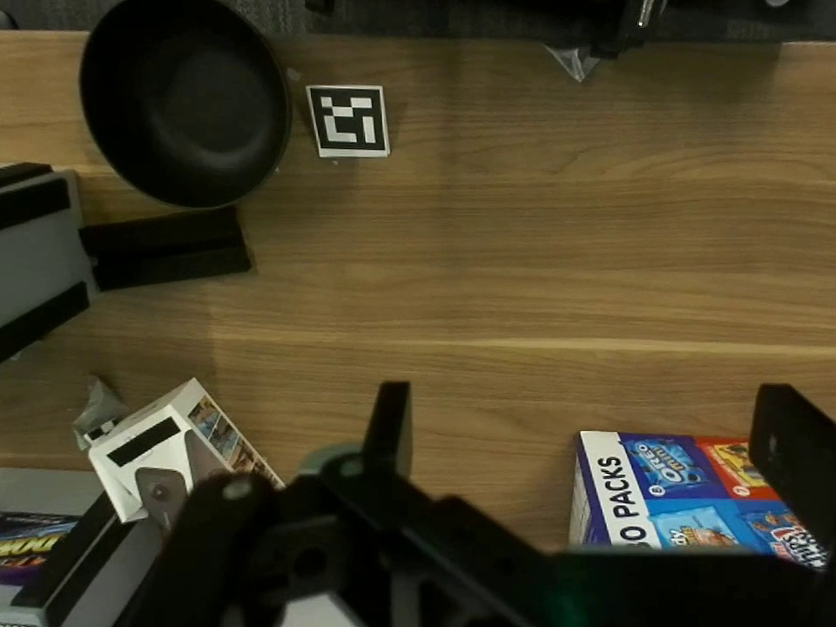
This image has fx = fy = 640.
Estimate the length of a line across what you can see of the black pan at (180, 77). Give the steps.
Actual size ≈ 16.7 cm
Opposite edges: (82, 104), (290, 104)
Size in pixels = 290 − 82 = 208 px
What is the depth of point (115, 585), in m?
0.650
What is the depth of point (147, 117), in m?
0.585
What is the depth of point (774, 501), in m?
0.588
